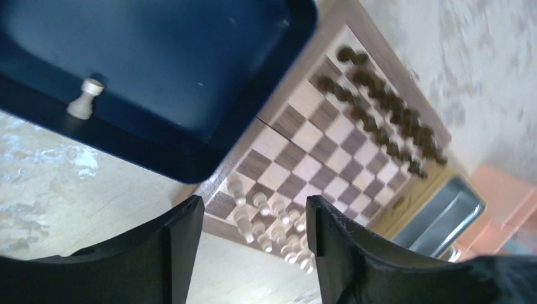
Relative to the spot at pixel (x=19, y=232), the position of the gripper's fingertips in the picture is higher.
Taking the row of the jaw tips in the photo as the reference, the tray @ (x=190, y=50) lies above it.
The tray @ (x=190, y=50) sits 16.1 centimetres from the gripper's fingertips.
